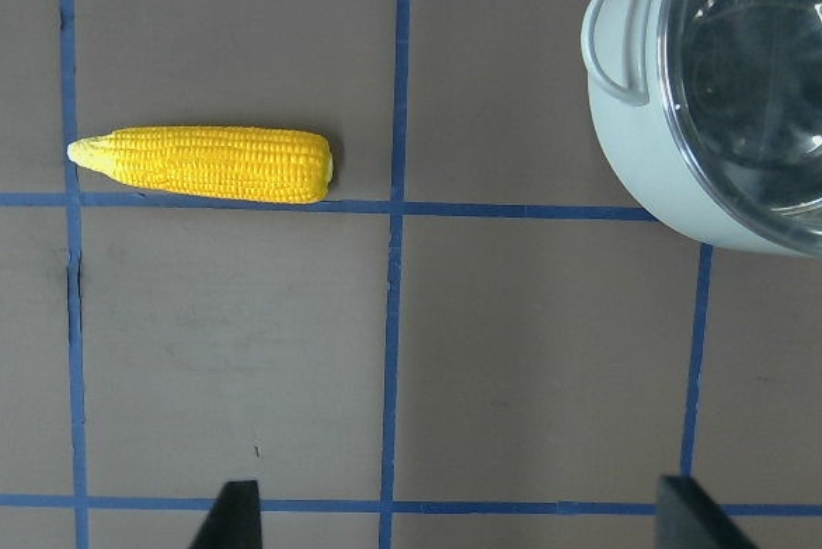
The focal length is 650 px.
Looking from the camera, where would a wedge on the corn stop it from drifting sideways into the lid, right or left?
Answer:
Right.
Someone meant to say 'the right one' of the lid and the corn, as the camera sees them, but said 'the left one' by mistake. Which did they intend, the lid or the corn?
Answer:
The lid.
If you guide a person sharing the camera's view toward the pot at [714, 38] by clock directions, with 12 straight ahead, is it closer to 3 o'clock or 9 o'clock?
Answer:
3 o'clock.
